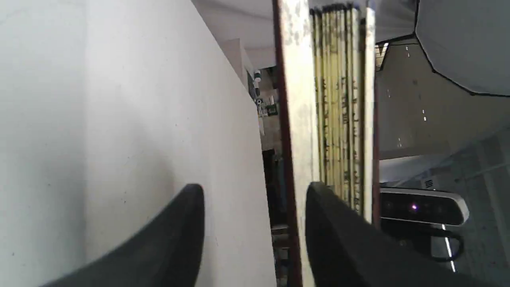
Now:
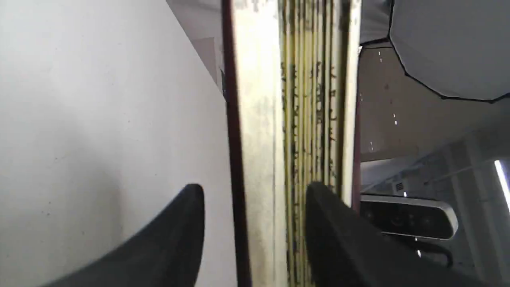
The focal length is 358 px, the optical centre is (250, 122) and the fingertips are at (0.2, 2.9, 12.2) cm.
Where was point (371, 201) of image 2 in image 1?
[389, 192]
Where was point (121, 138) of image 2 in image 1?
[174, 139]
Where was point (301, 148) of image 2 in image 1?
[331, 142]
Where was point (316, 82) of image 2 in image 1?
[341, 92]
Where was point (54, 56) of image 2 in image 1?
[124, 73]
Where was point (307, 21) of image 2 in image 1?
[333, 46]
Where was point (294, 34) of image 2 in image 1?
[323, 56]
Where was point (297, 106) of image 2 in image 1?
[327, 110]
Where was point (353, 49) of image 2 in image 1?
[370, 66]
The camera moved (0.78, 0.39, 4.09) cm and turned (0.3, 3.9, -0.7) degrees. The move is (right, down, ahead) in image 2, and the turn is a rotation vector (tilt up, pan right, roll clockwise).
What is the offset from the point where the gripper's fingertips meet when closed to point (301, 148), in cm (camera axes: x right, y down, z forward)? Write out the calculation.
Match in image 1: (331, 142)
Lens distortion: small
Corrected for the turn = (331, 142) rotated by (-0.3, -3.9, 0.7) degrees = (305, 144)
Shift in x = 305 − 301 = 4 px, too small to triangulate
Depth by eye ≈ 13.6 cm
Right of the camera = (x − centre x) × depth / focal length = (301 − 250) × 13.6 / 358 = 1.9 cm
Down from the camera = (y − centre y) × depth / focal length = (148 − 122) × 13.6 / 358 = 1.0 cm
Offset = (right, down, depth) − fingertips = (1.9, 1.0, 13.6) − (0.2, 2.9, 12.2) = (1.7, -1.9, 1.4) cm
Would the fingertips close on that exact spot? no
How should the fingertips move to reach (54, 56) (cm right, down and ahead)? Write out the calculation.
Match in image 1: (124, 73)
Lens distortion: small
Corrected for the turn = (124, 73) rotated by (-0.3, -3.9, 0.7) degrees = (97, 72)
Shift in x = 97 − 54 = 43 px
Pixels from centre = 97 − 250 = -153 px
Depth = (focal length × move right − pixels from centre × move ahead) / shift = (358 × 0.78 − (-153) × 4.09) / 43 = (279.24 − (-625.77)) / 43 = 905.01 / 43 = 21.0 cm
Right of the camera = (x − centre x) × depth / focal length = (54 − 250) × 21.0 / 358 = -11.5 cm
Down from the camera = (y − centre y) × depth / focal length = (56 − 122) × 21.0 / 358 = -3.9 cm
Offset = (right, down, depth) − fingertips = (-11.5, -3.9, 21.0) − (0.2, 2.9, 12.2) = (-11.7, -6.8, 8.8) cm
Would the fingertips close on that exact spot? no
